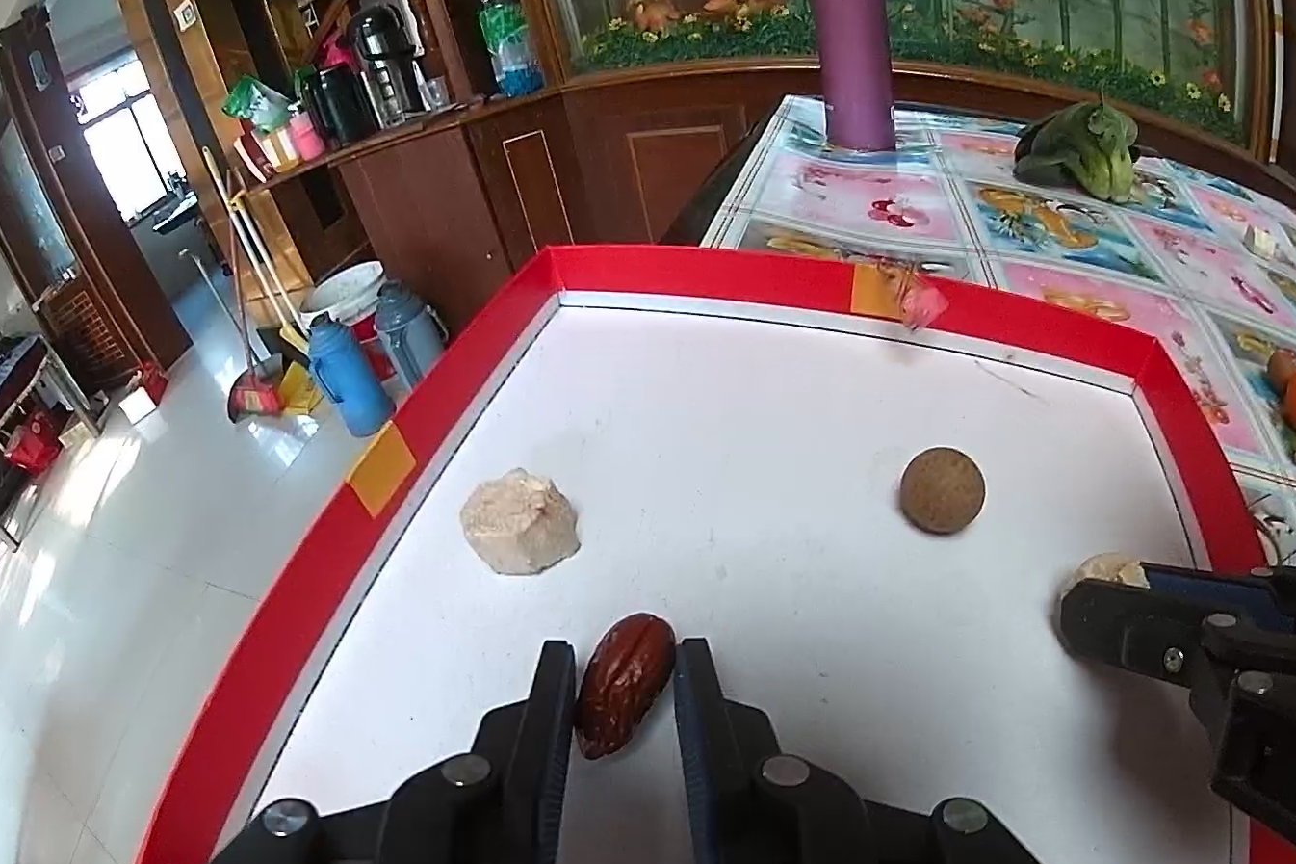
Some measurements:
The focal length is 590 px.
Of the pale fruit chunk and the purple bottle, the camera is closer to the pale fruit chunk.
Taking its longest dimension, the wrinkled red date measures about 0.03 metres.
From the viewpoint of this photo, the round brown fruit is 0.13 metres away.
